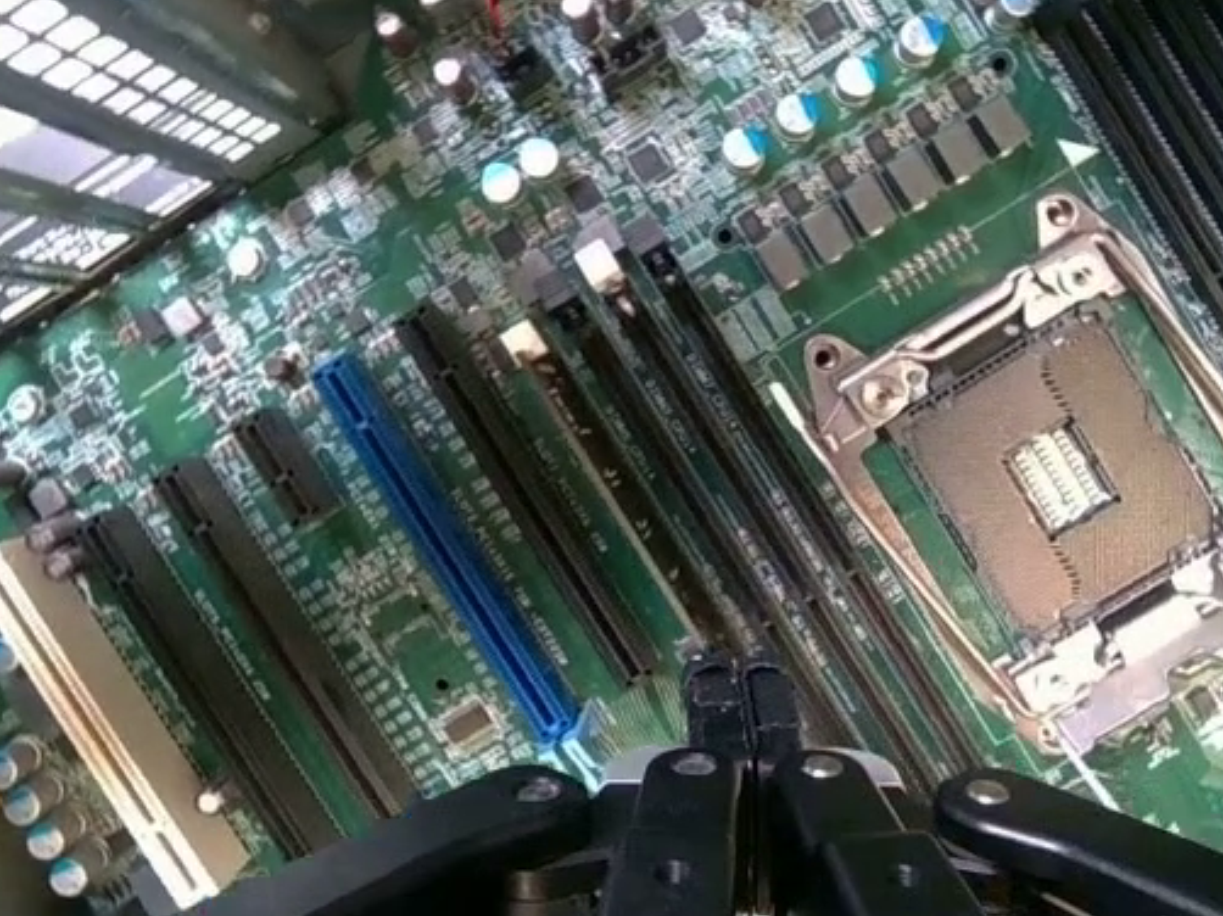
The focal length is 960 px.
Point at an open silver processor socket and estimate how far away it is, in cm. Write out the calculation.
Location: (1056, 468)
Endpoints: (956, 311), (1201, 665)
Apparent size = √((1201 − 956)² + (665 − 311)²) = 431 px
True size ≈ 8.7 cm
Distance = focal length × true size / apparent size = 960 × 8.7 / 431 = 19.4 cm
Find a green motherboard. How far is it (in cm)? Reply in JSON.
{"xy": [376, 632], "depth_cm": 20.8}
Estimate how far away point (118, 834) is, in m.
0.211
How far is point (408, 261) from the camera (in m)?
0.203
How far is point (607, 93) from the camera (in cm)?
19.9
